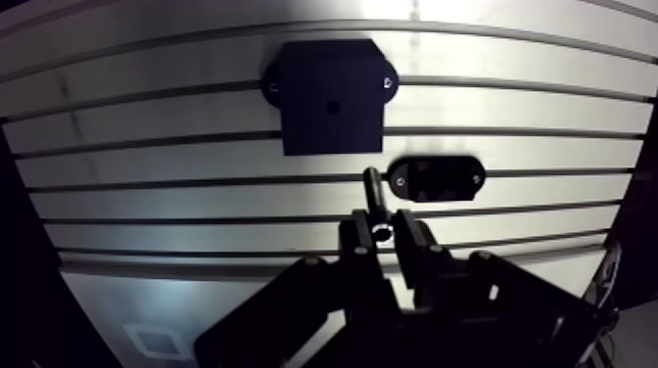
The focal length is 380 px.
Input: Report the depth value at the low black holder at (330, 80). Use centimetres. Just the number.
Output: 25.1
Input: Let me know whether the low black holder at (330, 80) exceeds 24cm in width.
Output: no
